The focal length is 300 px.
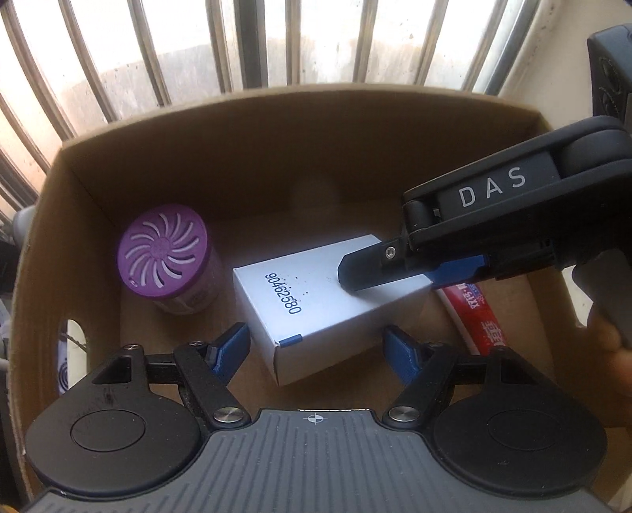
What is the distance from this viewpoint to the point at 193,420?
56mm

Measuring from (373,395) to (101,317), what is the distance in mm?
190

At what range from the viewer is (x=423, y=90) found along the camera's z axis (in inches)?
6.26

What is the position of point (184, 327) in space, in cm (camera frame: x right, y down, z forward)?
(-8.9, 4.8, 18.3)

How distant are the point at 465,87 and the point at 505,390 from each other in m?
0.62

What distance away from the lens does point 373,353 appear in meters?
0.18

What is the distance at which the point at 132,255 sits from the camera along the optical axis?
6.15 inches

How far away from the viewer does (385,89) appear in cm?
15.5

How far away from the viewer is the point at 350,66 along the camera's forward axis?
0.44m

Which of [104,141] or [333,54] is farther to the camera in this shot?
[333,54]

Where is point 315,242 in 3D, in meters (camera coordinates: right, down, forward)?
(0.000, -0.011, 0.215)

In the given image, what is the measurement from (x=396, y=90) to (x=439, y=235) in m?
0.12

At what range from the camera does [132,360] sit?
7.8cm

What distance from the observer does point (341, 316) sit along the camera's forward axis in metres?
0.12

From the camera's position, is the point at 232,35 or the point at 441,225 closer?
the point at 441,225

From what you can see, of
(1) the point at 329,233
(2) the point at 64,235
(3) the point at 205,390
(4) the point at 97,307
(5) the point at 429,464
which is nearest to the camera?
(5) the point at 429,464

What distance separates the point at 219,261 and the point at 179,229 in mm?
42

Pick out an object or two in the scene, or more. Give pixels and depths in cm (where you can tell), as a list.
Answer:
- purple-lidded jar [168,262]: 15.7 cm
- cardboard carton [276,130]
- white box [311,304]
